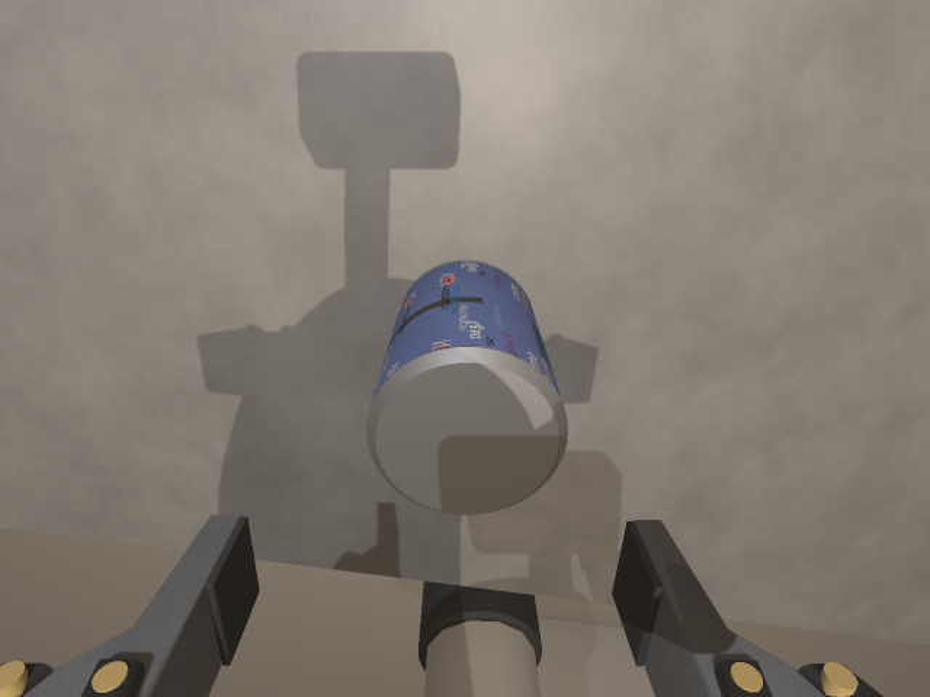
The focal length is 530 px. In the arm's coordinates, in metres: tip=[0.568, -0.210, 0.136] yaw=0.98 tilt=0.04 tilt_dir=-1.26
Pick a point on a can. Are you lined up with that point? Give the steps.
Can: pixel (467, 395)
Going straight down, the gripper lands at: (447, 401)
Gap right in the picture: about 0.007 m
Gap up in the picture: about 0.002 m
Picture right, in the arm's axes = (cos(yaw), sin(yaw)) = (cos(0.98), sin(0.98)) = (0.557, 0.830)
Picture up, in the arm's axes = (-sin(yaw), cos(yaw)) = (-0.830, 0.557)
Move = gap right * picture right + gap up * picture up = 0.007 * (0.557, 0.830) + 0.002 * (-0.830, 0.557) = (0.002, 0.007) m
Target = tip + move = (0.568, -0.210) + (0.002, 0.007) = (0.570, -0.203) m
Distance to move = sqrt(0.002^2 + 0.007^2) = 0.007 m
Lined up (within 0.02 m)? 0.007 < 0.02, so yes
